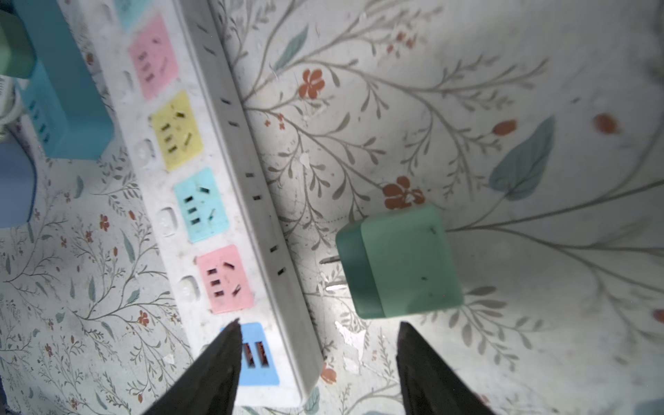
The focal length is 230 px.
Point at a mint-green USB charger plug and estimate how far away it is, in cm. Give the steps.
Location: (393, 247)
Edge pixels: (346, 280), (449, 251)
Apparent size = sqrt((449 - 346)**2 + (280 - 251)**2) = 107 px
True size ~ 4.5 cm
Distance from the camera = focal length * true size / apparent size = 230 * 4.5 / 107 = 9.7 cm
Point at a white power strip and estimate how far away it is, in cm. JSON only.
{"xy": [282, 358], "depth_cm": 12.4}
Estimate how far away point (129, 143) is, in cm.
15.1
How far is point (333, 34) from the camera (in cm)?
12.2
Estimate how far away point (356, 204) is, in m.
0.129
